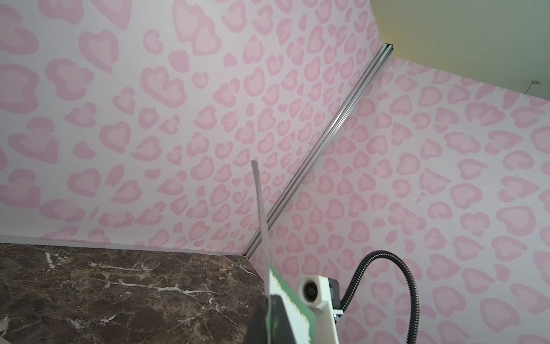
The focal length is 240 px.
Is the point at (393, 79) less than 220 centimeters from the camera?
yes

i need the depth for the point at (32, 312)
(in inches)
~13.8 inches

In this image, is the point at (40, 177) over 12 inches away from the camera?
yes

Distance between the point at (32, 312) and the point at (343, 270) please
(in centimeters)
~76.5 centimeters

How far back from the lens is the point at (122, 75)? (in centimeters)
~44.3 centimeters

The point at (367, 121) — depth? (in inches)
~35.9 inches

